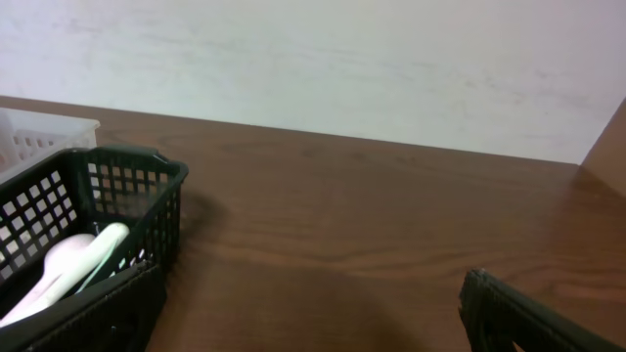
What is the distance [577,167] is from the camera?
2.035 ft

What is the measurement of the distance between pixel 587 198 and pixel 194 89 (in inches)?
27.21

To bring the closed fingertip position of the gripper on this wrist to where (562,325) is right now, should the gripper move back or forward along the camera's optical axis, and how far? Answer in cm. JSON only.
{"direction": "back", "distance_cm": 3.2}

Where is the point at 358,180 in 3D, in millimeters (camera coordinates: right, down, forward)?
(73, 9, 482)

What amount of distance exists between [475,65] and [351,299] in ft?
1.505

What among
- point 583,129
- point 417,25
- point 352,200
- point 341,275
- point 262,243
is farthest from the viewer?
point 583,129

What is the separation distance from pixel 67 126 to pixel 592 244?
25.58 inches

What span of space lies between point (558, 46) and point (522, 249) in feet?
1.199

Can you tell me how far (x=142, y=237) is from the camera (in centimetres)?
23.3

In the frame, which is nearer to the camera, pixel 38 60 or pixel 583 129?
pixel 38 60

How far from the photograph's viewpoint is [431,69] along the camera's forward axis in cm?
54.3

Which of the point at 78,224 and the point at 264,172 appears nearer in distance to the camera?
the point at 78,224

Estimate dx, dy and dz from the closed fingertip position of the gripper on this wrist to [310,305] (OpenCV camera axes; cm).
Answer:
(0.1, 8.3, 19.0)

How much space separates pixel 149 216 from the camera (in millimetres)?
234

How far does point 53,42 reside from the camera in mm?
533

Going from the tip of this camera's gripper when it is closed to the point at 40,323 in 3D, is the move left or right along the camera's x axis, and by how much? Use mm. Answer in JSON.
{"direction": "left", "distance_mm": 49}

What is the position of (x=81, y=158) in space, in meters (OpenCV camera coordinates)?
(-0.219, -0.015, 0.302)

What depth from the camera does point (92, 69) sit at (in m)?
0.555

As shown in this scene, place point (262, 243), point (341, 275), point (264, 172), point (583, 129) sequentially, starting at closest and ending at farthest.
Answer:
1. point (341, 275)
2. point (262, 243)
3. point (264, 172)
4. point (583, 129)

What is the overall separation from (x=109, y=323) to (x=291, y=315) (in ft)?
0.729

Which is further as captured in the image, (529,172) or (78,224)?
(529,172)

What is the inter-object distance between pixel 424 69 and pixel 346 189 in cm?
26.2

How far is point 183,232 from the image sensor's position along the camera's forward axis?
346mm

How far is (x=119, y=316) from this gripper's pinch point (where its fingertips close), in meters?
0.049

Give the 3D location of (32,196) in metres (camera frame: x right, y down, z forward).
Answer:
(-0.235, 0.018, 0.267)

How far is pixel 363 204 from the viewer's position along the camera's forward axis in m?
0.429

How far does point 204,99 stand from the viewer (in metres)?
0.577
